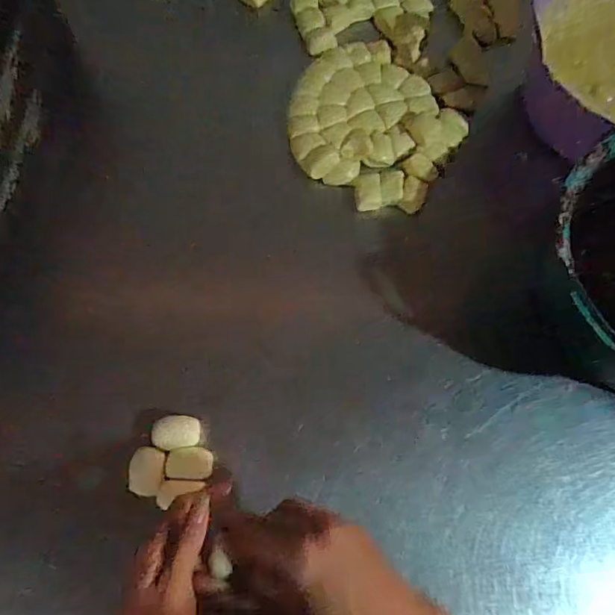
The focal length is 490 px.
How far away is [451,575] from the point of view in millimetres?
476

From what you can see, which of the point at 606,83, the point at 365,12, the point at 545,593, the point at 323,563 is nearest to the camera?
the point at 323,563

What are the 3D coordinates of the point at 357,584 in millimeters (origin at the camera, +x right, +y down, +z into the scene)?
(33, 182, 324)

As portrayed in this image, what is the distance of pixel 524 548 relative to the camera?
19.14 inches

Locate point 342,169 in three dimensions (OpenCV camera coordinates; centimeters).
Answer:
(4.2, -16.6, 59.7)

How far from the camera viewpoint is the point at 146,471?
471 mm

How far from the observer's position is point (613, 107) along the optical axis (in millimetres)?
600

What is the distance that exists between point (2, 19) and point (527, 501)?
0.730m

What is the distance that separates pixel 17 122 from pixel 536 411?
64.3 cm

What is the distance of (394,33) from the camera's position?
653 mm

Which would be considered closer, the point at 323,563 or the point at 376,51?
the point at 323,563

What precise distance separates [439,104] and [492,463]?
44.0 cm

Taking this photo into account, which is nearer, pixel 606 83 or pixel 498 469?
pixel 498 469

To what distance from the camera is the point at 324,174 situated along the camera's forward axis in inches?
23.65

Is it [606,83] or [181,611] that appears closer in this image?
[181,611]

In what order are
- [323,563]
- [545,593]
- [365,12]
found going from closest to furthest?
[323,563] < [545,593] < [365,12]

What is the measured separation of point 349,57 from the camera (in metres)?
0.641

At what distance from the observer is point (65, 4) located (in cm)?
62.9

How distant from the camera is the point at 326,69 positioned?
63.2 cm

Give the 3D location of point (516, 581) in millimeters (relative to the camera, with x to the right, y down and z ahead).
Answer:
(202, 264, 477)

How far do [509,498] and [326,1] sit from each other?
2.158 ft

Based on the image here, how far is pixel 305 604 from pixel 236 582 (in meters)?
0.078

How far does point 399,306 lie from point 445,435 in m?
0.154
